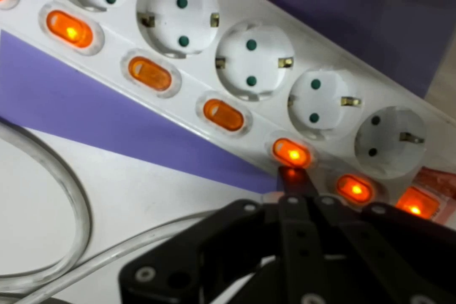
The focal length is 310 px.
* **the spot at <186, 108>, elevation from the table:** 4 cm.
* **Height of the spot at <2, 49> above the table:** 0 cm.
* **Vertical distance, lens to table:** 20 cm.
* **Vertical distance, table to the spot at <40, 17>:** 4 cm.
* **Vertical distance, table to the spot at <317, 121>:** 2 cm.
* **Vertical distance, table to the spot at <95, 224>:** 0 cm.
